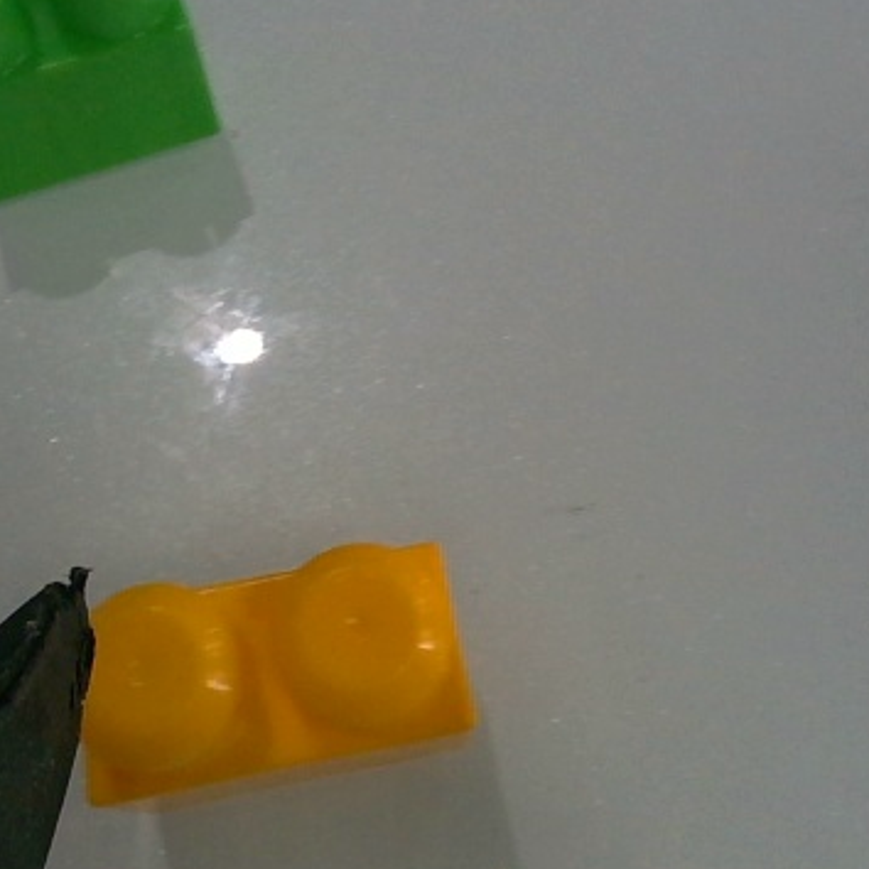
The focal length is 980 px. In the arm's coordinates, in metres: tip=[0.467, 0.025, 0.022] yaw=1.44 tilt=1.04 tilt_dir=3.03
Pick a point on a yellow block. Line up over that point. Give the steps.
Yellow block: at (278, 673)
Spot straight below the gripper: (437, 667)
Gap right in the picture ≈ -0.023 m
Gap up in the picture ≈ 0.000 m
Picture right, in the arm's axes = (cos(yaw), sin(yaw)) = (cos(1.44), sin(1.44)) = (0.130, 0.991)
Picture up, in the arm's axes = (-sin(yaw), cos(yaw)) = (-0.991, 0.130)
Move = gap right × picture right + gap up × picture up = -0.023 × (0.130, 0.991) + 0.000 × (-0.991, 0.130) = (-0.003, -0.023) m
Goal = tip + move = (0.467, 0.025) + (-0.003, -0.023) = (0.464, 0.002) m
Distance to move = √((-0.003)² + (-0.023)²) = 0.023 m
Lined up before moving (within 0.02 m)? 0.023 ≥ 0.02, so no
